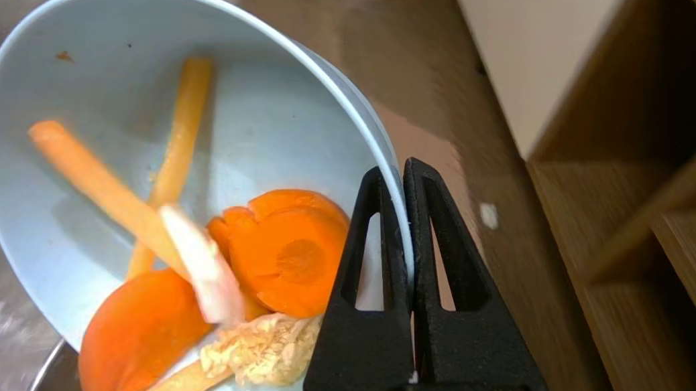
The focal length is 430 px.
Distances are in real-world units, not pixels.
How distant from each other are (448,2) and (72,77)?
119.0cm

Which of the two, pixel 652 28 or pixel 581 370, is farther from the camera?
pixel 581 370

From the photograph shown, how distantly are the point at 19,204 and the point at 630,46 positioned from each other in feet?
1.74

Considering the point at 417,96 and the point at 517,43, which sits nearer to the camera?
the point at 517,43

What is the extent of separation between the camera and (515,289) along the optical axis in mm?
616

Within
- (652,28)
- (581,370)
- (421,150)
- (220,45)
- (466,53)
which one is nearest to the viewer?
(220,45)

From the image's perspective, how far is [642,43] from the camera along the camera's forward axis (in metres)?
0.44

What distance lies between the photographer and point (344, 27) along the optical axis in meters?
1.06

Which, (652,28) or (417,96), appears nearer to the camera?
(652,28)

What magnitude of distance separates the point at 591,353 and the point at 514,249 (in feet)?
0.59

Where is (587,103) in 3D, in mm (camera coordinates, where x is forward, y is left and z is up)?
(512, -290, 111)

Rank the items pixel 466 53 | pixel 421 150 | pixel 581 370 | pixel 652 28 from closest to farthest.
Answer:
pixel 652 28 → pixel 581 370 → pixel 421 150 → pixel 466 53

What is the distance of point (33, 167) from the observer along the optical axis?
14.0cm

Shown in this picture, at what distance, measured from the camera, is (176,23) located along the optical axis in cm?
12.4

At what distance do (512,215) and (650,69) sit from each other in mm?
312

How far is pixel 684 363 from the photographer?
0.43 m

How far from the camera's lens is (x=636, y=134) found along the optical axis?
55.2cm

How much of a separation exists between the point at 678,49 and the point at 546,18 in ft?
0.53

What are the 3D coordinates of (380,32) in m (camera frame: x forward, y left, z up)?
(1.051, -0.079, 0.395)

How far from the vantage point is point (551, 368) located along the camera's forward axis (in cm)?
53.8

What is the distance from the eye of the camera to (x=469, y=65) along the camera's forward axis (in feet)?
3.26

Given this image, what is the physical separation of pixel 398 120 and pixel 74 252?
29.29 inches

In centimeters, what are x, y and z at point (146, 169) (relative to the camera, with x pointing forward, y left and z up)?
(16.5, 7.5, 1.0)
